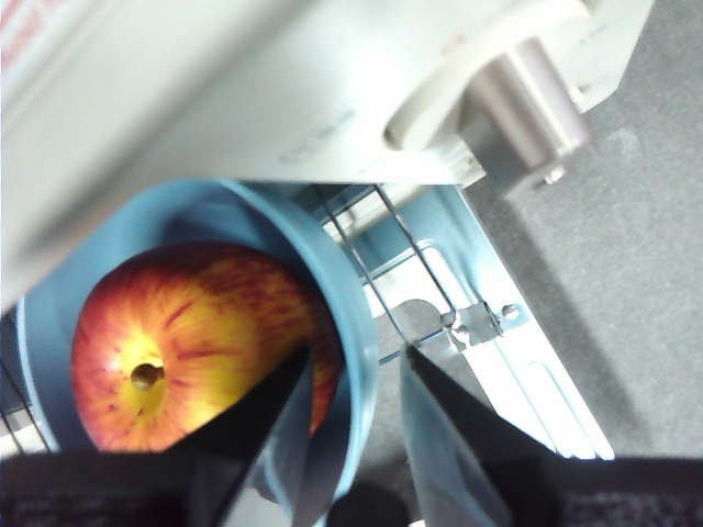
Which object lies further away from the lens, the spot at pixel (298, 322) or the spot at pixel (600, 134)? spot at pixel (600, 134)
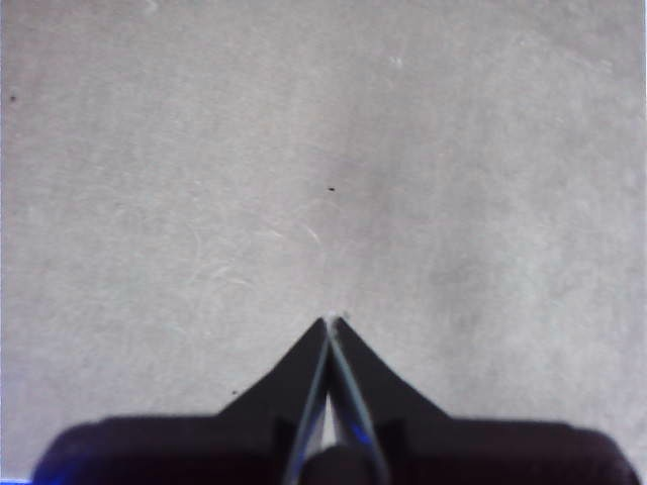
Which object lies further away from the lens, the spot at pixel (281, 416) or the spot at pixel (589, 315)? spot at pixel (589, 315)
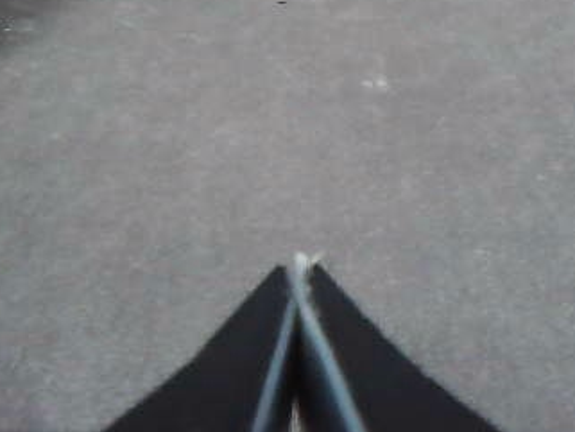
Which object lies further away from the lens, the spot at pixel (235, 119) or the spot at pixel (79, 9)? spot at pixel (79, 9)
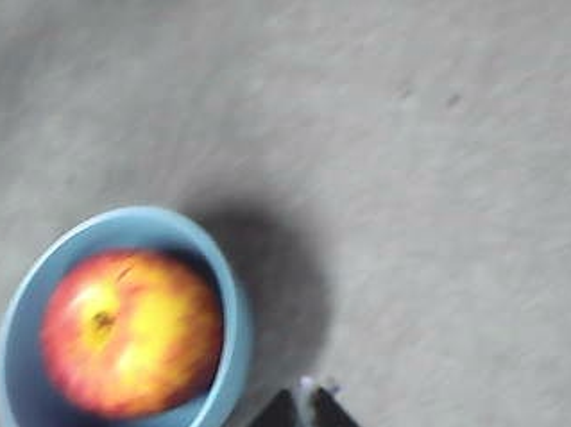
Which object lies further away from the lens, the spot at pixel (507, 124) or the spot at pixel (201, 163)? spot at pixel (201, 163)
